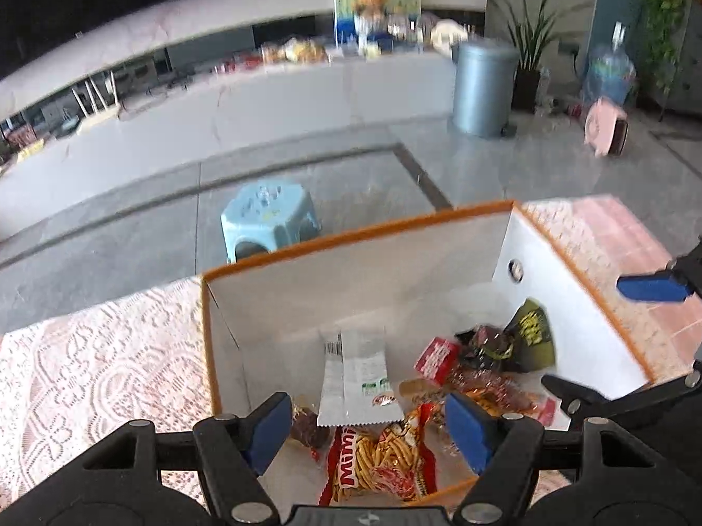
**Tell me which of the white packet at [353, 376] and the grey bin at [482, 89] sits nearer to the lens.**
The white packet

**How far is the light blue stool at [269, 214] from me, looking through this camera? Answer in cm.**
92.7 centimeters

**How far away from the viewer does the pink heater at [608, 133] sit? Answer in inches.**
52.6 inches

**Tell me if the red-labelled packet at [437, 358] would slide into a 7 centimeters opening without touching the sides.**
Yes

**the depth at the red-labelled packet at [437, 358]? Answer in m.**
0.337 meters

